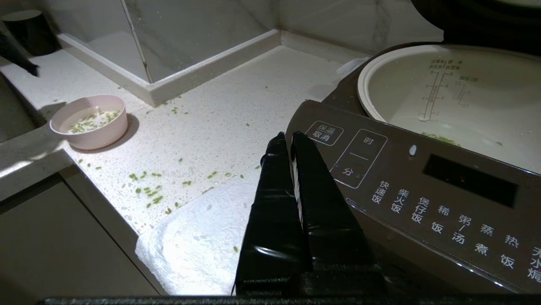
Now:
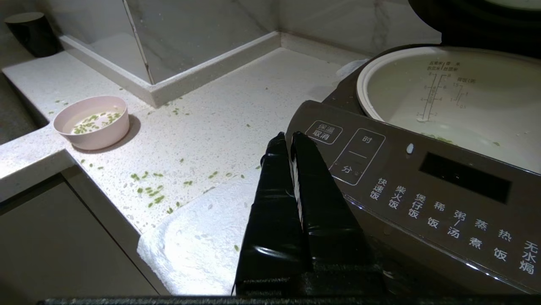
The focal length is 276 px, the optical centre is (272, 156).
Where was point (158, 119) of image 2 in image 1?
[157, 118]
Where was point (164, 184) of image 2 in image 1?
[162, 184]
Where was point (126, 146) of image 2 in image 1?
[124, 145]
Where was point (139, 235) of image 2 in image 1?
[137, 236]
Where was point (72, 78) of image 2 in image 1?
[70, 76]
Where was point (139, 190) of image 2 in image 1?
[137, 191]
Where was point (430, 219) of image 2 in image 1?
[434, 224]
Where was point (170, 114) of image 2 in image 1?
[168, 113]
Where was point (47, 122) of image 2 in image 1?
[45, 121]
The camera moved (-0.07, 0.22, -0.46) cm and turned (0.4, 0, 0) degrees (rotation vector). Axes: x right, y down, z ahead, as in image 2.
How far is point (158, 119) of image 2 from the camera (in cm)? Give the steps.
In image 1: (157, 118)
Lens distortion: small
With the camera's turn undone = (157, 118) rotated by (-0.4, 0, 0) degrees = (157, 120)
Parallax in x = 157 - 158 = -1 px, too small to triangulate
Depth: about 54.6 cm
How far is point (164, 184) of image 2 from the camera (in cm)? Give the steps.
In image 1: (162, 184)
Lens distortion: small
With the camera's turn undone = (162, 184) rotated by (-0.4, 0, 0) degrees = (162, 186)
Parallax in x = 162 - 164 = -2 px, too small to triangulate
Depth: about 42.1 cm
